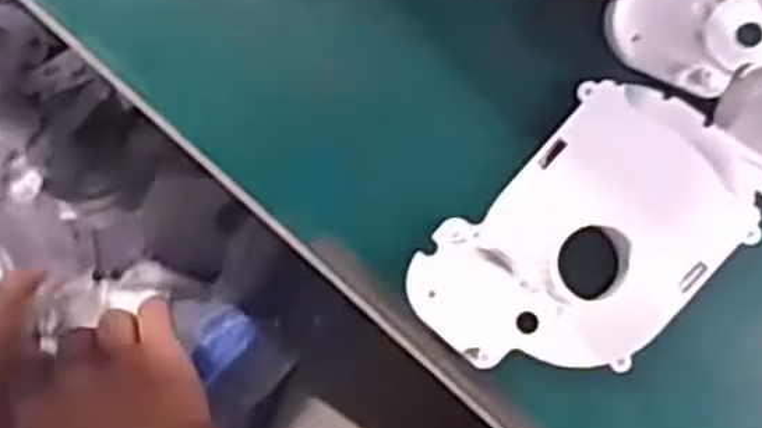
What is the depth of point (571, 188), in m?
0.314
